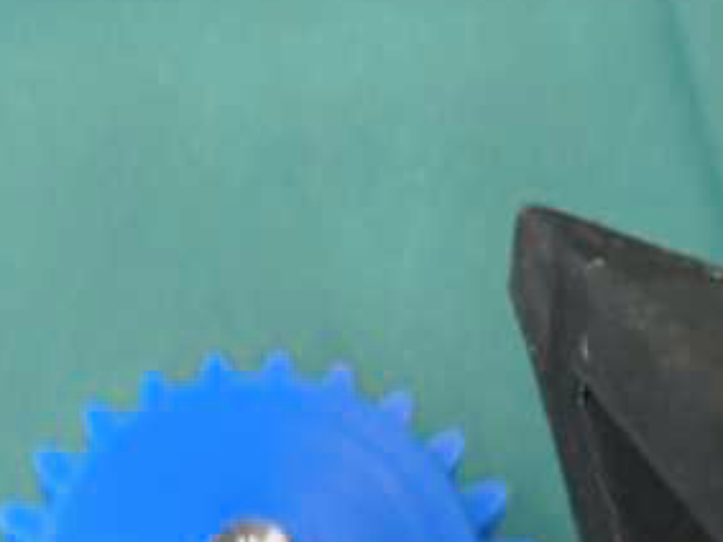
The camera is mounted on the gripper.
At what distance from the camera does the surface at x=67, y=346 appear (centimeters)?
27.7

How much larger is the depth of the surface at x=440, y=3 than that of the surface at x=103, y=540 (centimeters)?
10.0

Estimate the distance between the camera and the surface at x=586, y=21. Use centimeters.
31.5

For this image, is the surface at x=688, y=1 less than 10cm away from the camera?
no

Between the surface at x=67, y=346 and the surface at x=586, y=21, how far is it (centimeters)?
11.6

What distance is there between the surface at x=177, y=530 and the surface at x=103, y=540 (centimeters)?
1.0

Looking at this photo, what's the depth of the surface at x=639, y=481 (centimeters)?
13.3

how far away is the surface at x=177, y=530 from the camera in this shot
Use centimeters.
21.7

